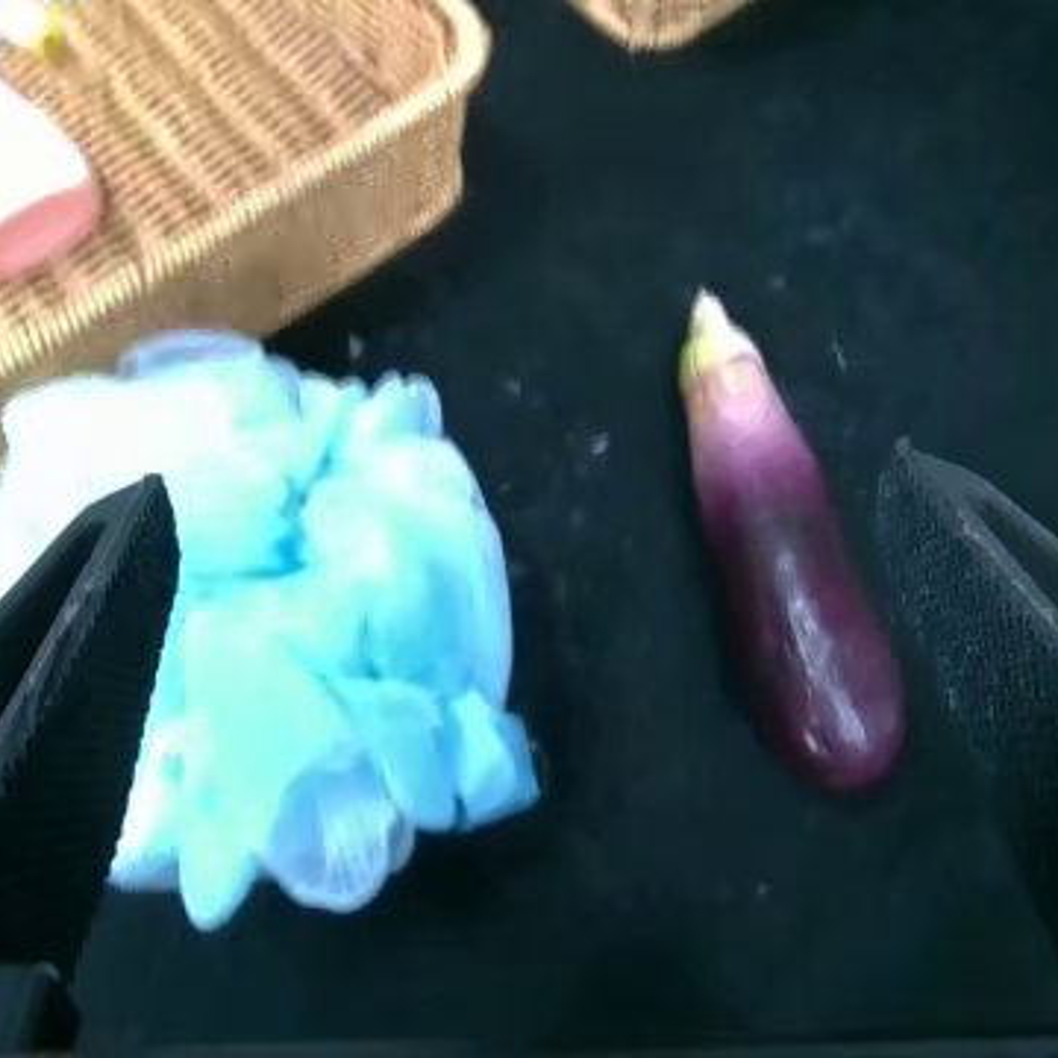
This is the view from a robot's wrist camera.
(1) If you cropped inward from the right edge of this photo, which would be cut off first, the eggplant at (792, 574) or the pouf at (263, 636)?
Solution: the eggplant
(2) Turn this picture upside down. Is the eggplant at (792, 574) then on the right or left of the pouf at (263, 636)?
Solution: left
